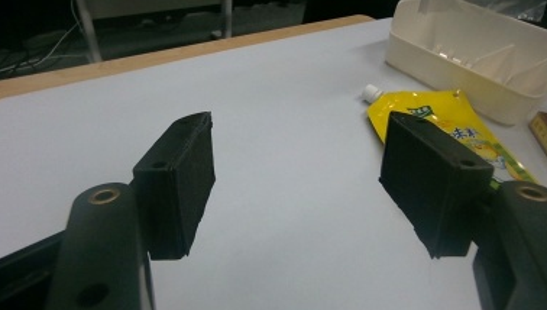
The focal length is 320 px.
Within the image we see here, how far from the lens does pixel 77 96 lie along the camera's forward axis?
349mm

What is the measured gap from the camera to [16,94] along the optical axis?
35.3cm

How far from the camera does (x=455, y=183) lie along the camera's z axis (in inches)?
2.93

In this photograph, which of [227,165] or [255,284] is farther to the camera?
[227,165]

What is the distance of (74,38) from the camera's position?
5.889 ft

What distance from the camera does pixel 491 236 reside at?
7.0 cm

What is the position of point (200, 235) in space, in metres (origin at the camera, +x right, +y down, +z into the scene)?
(-0.055, 0.061, 0.239)

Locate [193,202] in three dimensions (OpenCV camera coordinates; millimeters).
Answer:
(-22, 13, 86)

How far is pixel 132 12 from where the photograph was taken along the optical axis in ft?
5.276

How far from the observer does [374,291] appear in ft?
0.728

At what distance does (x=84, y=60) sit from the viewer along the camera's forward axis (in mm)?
1654

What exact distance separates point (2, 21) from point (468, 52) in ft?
6.959

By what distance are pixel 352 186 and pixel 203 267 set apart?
0.499ft

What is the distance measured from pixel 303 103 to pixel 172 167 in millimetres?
329

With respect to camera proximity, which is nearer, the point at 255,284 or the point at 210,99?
the point at 255,284

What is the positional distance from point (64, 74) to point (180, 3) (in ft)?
5.049

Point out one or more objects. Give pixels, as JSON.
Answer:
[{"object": "bin", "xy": [481, 55]}, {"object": "yellow pouch", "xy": [442, 120]}]

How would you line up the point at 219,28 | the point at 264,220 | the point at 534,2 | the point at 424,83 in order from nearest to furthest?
1. the point at 264,220
2. the point at 534,2
3. the point at 424,83
4. the point at 219,28
